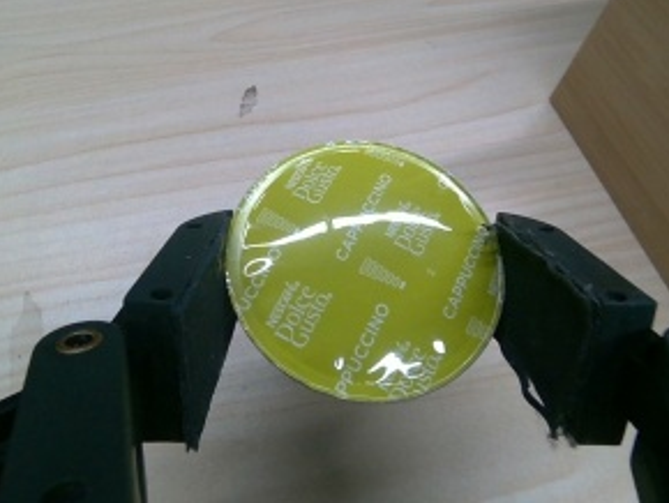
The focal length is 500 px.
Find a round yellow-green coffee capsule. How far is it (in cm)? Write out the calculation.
Position in the image: (361, 257)
Edges: (227, 272), (499, 272)
Size in pixels = 499 - 227 = 272 px
Real size ≈ 4.7 cm
Distance = focal length · real size / size in pixels = 500 · 4.7 / 272 = 8.6 cm
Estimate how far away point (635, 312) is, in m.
0.068
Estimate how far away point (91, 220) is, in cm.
16.8
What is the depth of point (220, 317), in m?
0.086
